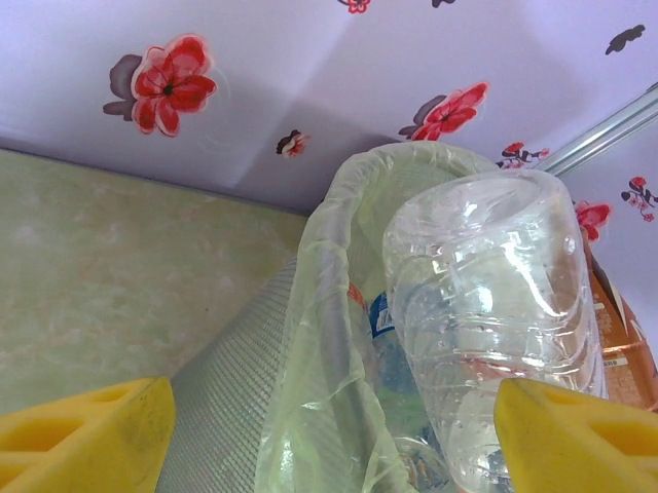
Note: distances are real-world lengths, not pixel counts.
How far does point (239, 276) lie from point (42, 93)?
0.249 metres

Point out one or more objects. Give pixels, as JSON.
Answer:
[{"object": "big clear bottle", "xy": [483, 329]}]

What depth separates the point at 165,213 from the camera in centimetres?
44.0

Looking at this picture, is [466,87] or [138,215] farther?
[466,87]

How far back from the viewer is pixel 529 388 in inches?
3.21

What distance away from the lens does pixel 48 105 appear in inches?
14.02

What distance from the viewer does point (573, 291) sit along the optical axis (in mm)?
178

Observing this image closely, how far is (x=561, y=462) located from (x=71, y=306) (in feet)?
1.211

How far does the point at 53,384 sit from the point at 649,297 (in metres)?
0.735

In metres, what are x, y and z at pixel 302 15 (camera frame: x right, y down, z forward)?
(-0.023, -0.202, 0.351)

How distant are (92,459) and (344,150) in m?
0.489

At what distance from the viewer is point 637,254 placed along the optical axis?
602 millimetres

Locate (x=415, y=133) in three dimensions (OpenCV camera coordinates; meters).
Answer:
(0.115, -0.150, 0.533)

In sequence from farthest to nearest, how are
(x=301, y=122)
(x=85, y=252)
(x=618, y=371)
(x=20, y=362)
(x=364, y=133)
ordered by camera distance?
(x=364, y=133) → (x=301, y=122) → (x=85, y=252) → (x=20, y=362) → (x=618, y=371)

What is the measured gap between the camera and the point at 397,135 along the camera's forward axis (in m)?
0.526

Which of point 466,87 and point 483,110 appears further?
point 483,110

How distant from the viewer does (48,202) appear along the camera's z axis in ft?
1.198

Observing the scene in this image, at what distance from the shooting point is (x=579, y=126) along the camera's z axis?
0.629 meters
